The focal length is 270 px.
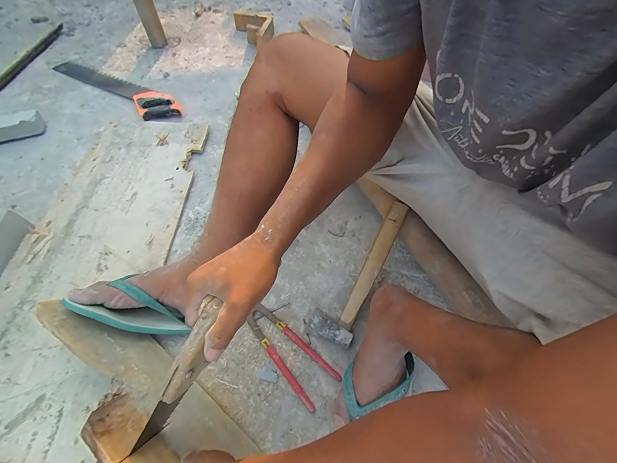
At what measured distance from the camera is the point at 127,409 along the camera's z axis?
0.361 metres

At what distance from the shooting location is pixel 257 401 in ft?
1.500

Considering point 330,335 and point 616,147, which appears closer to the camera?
point 616,147

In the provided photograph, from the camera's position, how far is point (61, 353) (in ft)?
1.519

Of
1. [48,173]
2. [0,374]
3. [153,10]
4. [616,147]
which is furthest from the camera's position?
[153,10]

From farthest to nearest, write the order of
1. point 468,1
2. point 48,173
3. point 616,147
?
point 48,173
point 468,1
point 616,147

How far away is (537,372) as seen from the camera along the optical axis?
0.152 meters

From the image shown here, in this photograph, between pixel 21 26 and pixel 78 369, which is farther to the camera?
pixel 21 26

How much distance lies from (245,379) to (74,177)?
26.12 inches

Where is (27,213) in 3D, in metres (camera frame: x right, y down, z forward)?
(-0.662, -0.042, 0.633)

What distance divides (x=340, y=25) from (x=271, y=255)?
4.006ft

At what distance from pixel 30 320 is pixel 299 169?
564 mm

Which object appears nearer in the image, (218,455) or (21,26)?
(218,455)

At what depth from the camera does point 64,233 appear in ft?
1.919

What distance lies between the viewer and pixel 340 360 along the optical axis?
1.624 feet

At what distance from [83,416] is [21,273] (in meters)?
0.313

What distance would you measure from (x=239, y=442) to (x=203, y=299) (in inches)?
11.40

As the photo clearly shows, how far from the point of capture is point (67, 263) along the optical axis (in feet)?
1.821

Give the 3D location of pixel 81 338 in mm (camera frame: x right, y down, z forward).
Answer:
(-342, 162, 405)

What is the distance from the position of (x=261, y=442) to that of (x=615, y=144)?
1.743ft

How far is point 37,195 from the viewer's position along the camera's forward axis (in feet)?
2.143

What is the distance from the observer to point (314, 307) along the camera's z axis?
538 millimetres

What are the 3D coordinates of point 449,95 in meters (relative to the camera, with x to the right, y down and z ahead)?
(0.127, -0.122, 0.242)
